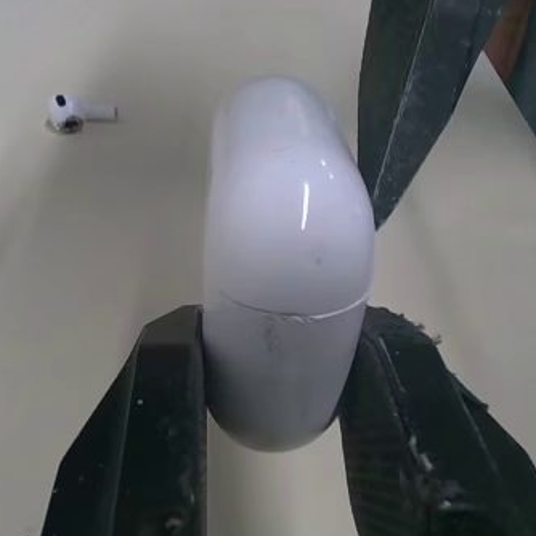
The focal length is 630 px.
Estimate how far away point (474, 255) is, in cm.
21.2
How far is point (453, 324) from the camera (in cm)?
18.4
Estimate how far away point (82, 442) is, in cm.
6.7
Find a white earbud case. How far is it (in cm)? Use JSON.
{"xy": [288, 252], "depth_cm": 6.8}
